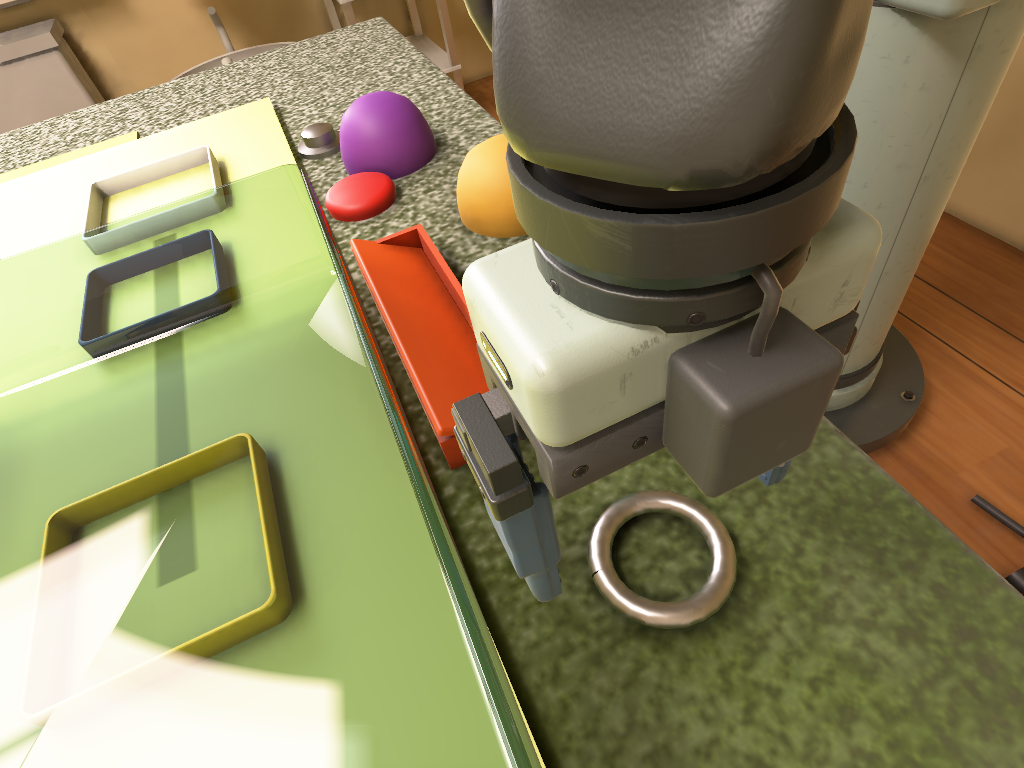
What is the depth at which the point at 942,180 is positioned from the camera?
2.752 feet

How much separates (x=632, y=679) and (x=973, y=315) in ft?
5.03

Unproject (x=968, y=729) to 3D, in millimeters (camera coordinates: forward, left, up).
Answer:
(230, -180, -136)

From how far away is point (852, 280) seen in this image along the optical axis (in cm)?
14.3

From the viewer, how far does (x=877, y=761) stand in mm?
228

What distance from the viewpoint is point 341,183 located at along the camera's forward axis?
0.57 m

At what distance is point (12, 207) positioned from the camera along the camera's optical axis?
2.168 ft

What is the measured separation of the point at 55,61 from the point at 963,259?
279.7 cm

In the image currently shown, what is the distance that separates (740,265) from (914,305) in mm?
1610

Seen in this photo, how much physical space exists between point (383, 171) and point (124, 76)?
7.468ft

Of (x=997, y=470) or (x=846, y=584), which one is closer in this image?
(x=846, y=584)

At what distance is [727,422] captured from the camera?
120mm

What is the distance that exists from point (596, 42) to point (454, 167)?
52.9cm

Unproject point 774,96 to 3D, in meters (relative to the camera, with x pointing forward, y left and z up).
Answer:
(0.085, -0.038, 0.042)

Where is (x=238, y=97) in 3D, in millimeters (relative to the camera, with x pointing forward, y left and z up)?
(818, 384, 402)

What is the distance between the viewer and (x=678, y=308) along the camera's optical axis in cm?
11.7

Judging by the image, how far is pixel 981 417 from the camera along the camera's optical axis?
3.888 ft

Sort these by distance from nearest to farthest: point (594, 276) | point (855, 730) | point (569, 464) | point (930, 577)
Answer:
point (594, 276) → point (569, 464) → point (855, 730) → point (930, 577)

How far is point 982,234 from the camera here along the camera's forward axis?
1535 millimetres

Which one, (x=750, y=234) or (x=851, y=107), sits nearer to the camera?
(x=750, y=234)

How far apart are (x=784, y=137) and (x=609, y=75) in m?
0.03

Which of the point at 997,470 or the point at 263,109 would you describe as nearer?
the point at 263,109

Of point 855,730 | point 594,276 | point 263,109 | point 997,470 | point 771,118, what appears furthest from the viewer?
point 997,470
